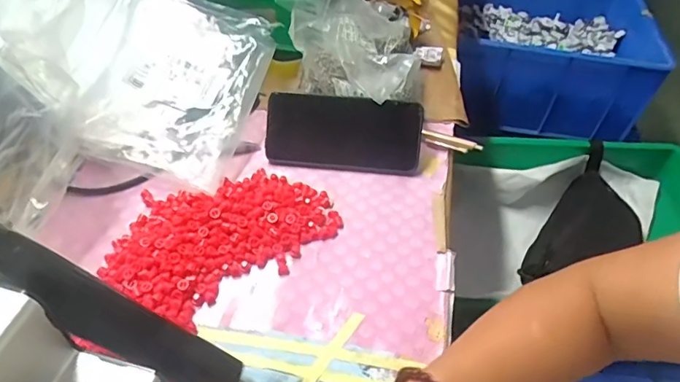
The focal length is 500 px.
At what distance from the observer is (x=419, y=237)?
489 millimetres

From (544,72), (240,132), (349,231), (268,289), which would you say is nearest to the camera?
(268,289)

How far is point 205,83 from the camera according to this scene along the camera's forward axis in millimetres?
579

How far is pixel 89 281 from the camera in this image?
0.334 meters

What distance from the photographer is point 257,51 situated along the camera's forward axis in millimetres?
620

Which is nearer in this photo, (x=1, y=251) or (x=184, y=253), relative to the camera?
(x=1, y=251)

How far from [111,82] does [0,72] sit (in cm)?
14.0

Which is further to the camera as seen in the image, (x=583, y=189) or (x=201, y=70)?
(x=583, y=189)

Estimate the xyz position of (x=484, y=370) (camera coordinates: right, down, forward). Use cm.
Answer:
(9.4, 11.7, 32.4)

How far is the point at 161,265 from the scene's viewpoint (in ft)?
1.437

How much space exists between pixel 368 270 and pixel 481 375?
0.515 feet

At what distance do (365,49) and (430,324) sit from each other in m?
0.348

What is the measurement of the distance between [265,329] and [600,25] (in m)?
1.498

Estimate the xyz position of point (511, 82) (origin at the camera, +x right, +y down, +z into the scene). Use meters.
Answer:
(0.411, -0.261, 1.195)

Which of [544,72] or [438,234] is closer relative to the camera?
[438,234]

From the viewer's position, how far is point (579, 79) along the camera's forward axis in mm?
1157

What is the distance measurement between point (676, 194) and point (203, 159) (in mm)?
969

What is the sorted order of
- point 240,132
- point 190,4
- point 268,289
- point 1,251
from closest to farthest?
point 1,251, point 268,289, point 240,132, point 190,4

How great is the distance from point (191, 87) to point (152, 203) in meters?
0.148

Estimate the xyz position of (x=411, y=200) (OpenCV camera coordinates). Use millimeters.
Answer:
(74, 10, 520)

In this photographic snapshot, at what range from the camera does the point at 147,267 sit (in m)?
0.437

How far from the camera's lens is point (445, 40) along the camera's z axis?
0.795m

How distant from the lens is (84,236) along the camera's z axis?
1.589 feet
